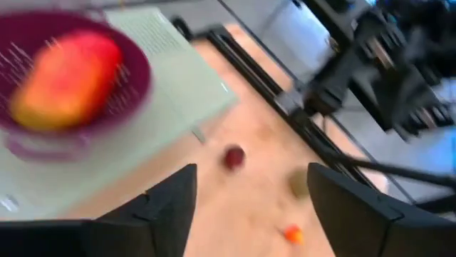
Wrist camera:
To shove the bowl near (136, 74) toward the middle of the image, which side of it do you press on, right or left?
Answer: left
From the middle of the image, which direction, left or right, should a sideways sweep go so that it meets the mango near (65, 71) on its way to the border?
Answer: left
